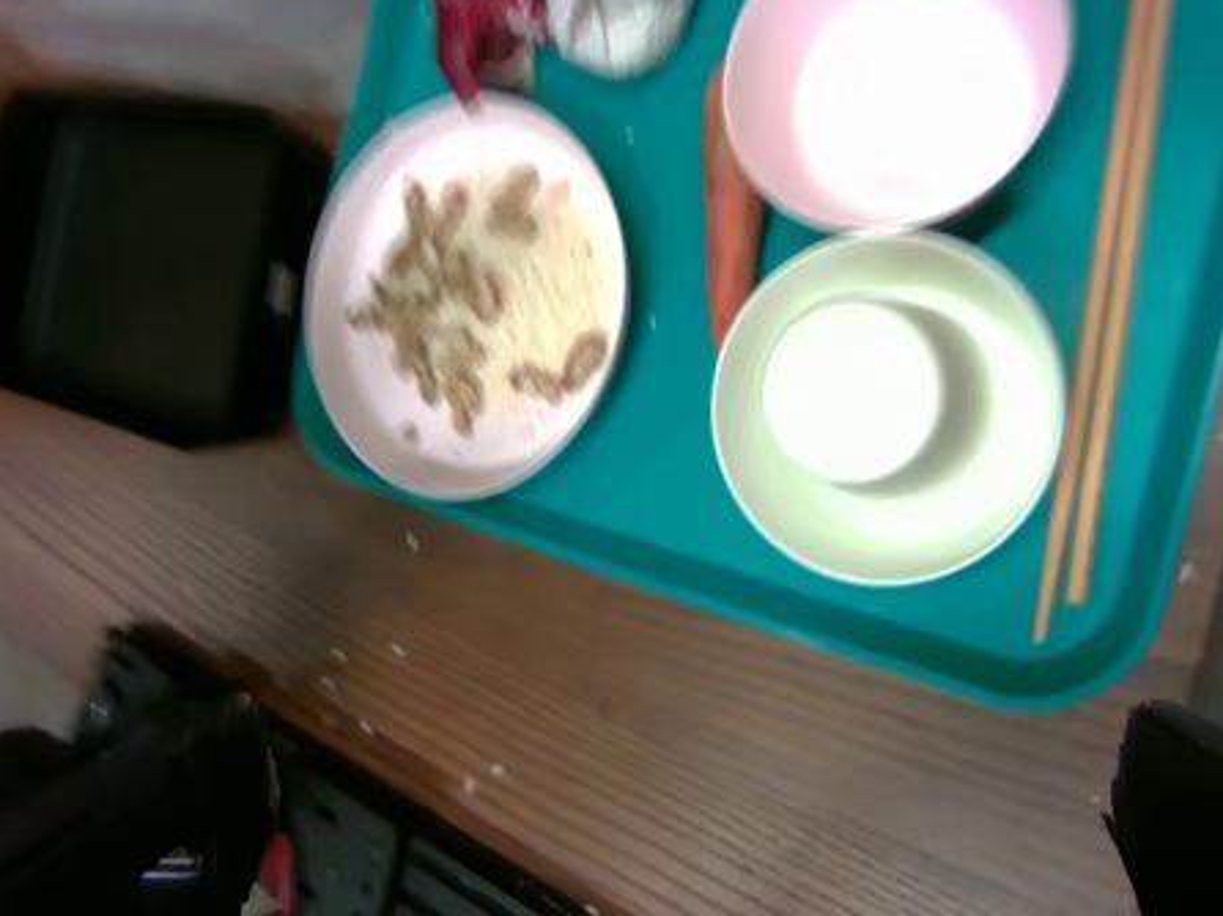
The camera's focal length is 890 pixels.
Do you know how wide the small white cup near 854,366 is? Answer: ~5.4 cm
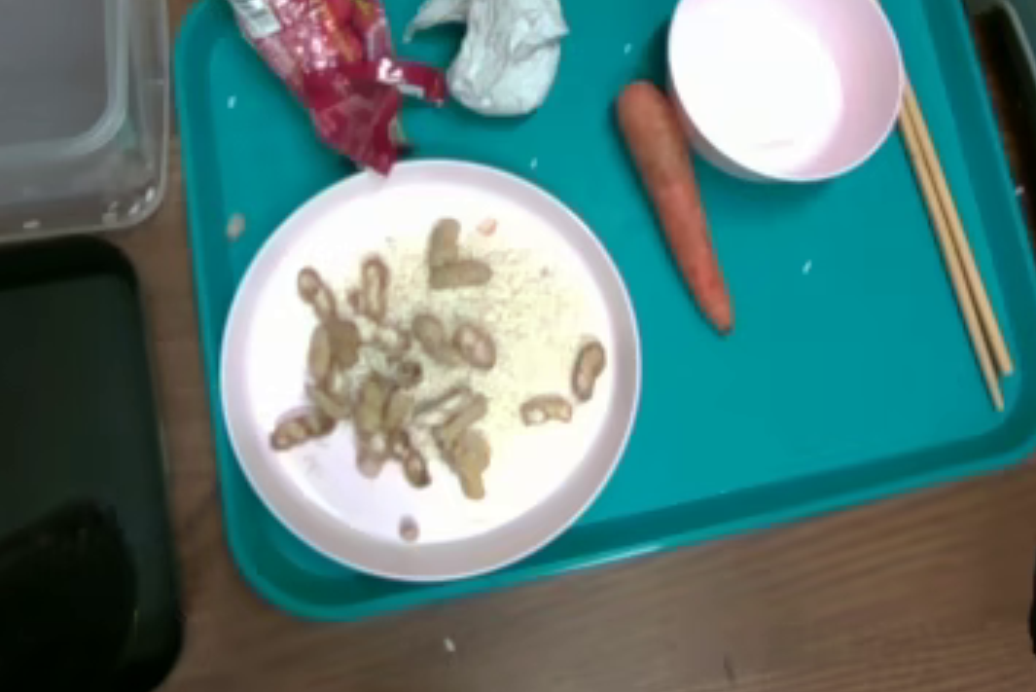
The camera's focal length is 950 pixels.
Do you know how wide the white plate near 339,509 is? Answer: ~18.6 cm
